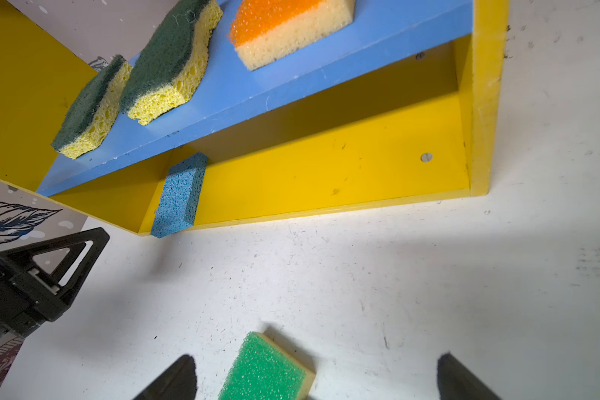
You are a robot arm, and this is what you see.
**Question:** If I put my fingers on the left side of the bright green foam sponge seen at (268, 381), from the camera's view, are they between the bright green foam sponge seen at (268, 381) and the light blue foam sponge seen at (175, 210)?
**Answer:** yes

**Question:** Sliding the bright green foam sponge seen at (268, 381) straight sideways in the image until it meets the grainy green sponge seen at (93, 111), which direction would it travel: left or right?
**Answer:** left

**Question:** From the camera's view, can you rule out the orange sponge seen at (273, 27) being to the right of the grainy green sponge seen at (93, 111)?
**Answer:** no

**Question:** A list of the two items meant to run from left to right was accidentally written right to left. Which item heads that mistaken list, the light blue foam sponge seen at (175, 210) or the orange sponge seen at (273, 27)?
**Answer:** the orange sponge

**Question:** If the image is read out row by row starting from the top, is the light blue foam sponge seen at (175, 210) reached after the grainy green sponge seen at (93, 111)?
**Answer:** yes

